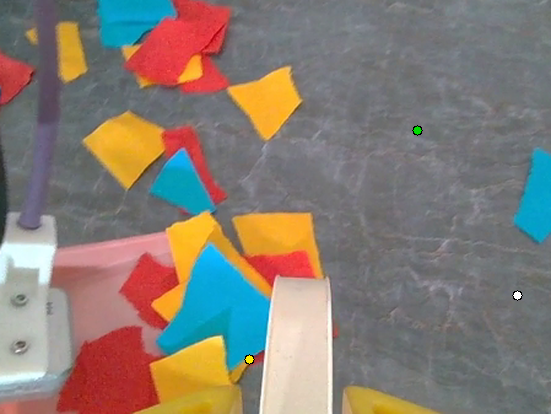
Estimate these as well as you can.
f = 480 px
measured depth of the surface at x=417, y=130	34.2 cm
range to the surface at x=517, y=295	28.5 cm
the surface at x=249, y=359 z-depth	26.8 cm
